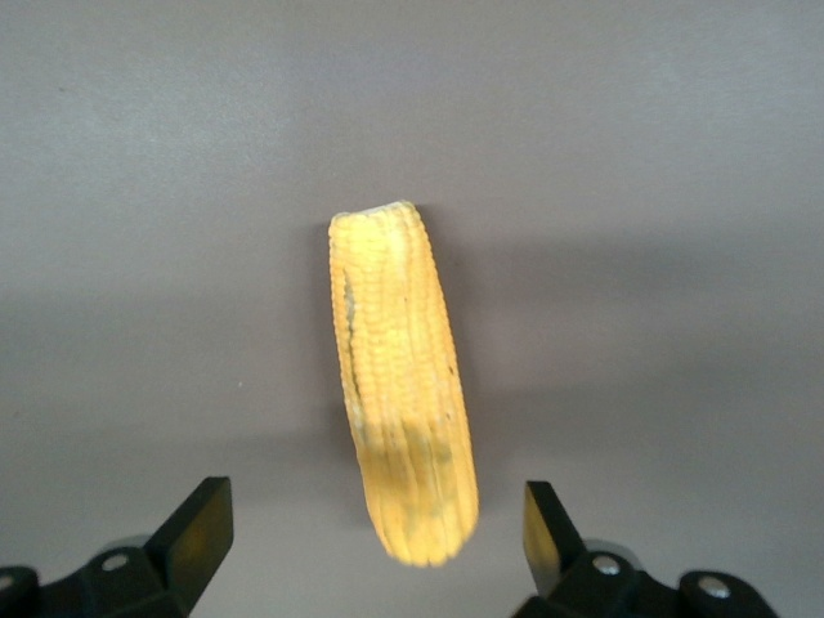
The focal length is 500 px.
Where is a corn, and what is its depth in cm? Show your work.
Position in the image: (395, 348)
Opposite edges: (370, 211), (433, 564)
Size in pixels = sqrt((433 - 370)^2 + (564 - 211)^2) = 359 px
Physical size ≈ 15.1 cm
Distance = focal length * physical size / size in pixels = 500 * 15.1 / 359 = 21.0 cm
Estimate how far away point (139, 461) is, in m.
0.245
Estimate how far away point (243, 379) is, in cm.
23.6
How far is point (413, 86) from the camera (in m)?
0.208
